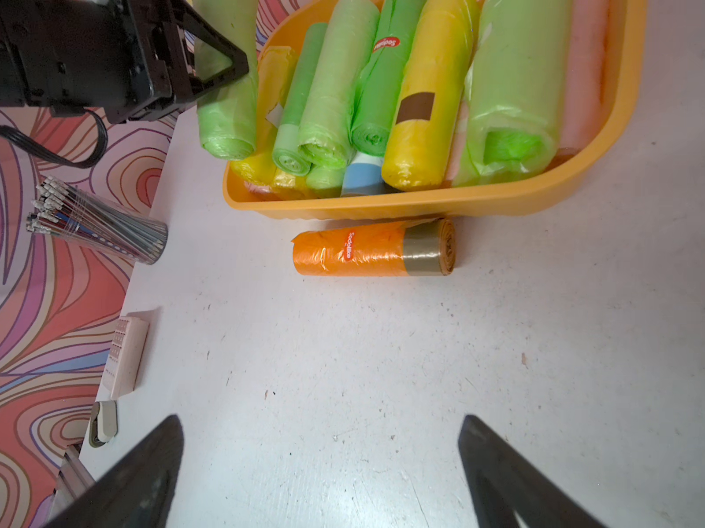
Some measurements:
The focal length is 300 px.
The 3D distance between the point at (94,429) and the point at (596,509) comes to 0.636 m.
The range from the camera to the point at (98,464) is 0.455 m.
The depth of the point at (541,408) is 0.211 m.
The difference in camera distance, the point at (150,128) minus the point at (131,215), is 0.160 m.
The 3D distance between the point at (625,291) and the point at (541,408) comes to 0.087 m.
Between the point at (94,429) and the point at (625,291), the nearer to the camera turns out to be the point at (625,291).
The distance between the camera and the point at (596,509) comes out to 0.188 m.
